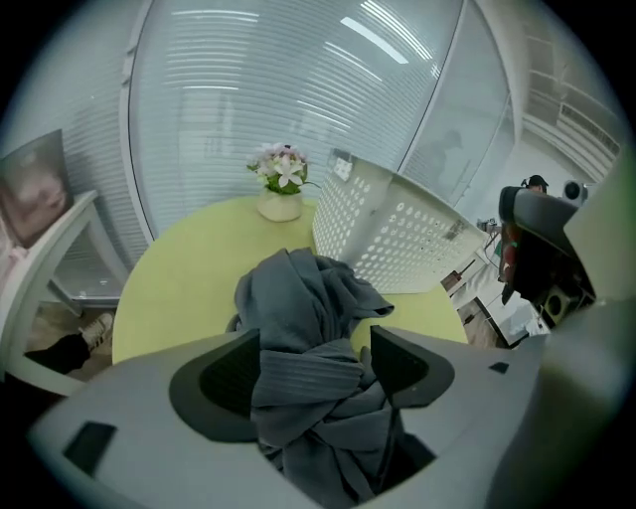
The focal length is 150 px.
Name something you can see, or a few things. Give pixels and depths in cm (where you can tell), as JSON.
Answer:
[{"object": "garment", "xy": [309, 328]}, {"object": "basket", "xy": [398, 235], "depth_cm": 17.6}]

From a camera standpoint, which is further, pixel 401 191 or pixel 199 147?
pixel 199 147

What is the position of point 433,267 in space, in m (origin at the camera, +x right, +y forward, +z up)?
(0.232, 0.259, -0.026)

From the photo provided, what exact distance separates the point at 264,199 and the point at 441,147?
41.11 inches

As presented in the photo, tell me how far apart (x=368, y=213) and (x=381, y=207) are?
17 mm

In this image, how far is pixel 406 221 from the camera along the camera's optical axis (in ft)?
0.532

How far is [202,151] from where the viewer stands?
334 millimetres

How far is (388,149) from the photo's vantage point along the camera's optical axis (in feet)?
1.896

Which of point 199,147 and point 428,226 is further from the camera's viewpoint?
point 199,147

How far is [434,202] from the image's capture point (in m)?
0.147

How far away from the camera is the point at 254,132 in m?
0.367

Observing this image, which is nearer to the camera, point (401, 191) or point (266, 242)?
point (401, 191)

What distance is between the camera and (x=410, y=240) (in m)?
0.187

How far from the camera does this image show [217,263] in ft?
0.739

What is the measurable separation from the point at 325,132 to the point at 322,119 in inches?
1.86

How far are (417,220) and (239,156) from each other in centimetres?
52.2

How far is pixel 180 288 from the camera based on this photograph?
17.2 cm

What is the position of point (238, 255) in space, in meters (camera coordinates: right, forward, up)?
(-0.144, 0.252, -0.001)
